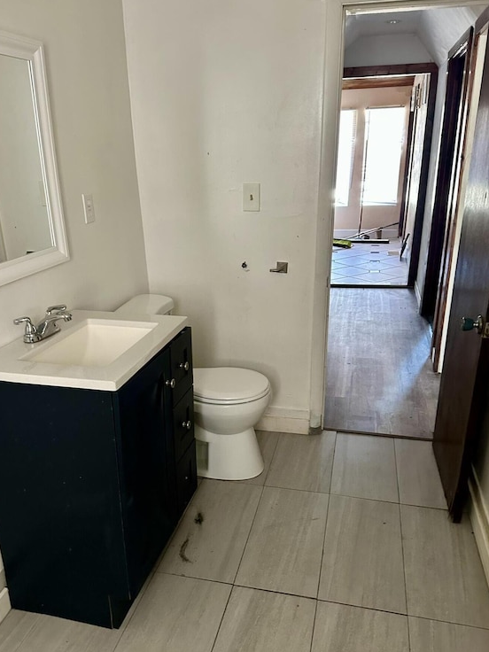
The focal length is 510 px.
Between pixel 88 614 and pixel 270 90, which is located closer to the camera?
pixel 88 614

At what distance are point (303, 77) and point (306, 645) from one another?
2.16 meters

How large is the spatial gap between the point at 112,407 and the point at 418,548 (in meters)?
1.30

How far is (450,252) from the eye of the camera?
329cm

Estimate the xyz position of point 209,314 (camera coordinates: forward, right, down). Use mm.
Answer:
(2683, -184, -62)

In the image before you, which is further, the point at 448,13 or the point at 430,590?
the point at 448,13

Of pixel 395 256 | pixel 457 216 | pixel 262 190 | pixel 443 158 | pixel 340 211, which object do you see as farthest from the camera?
pixel 340 211

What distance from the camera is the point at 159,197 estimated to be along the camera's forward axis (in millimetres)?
2541

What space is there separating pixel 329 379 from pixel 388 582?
1.70 meters

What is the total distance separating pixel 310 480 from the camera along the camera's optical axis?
233 centimetres

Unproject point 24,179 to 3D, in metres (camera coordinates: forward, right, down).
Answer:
(1.71, -0.73, -0.49)

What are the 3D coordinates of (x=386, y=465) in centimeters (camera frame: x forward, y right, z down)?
(243, 68, 67)

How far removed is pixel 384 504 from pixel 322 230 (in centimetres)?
125

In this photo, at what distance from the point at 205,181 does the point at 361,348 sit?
79.1 inches

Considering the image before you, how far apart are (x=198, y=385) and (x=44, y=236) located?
88 cm

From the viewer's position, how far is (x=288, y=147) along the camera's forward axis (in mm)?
2330

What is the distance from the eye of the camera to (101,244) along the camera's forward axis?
86.5 inches

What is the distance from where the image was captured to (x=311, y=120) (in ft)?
7.46

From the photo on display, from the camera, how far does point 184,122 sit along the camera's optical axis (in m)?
2.40

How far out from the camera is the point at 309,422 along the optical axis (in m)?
2.71

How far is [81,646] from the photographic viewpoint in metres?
1.55

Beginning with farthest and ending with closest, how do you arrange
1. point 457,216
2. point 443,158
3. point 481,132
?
point 443,158 > point 457,216 > point 481,132

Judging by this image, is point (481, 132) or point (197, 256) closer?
point (481, 132)
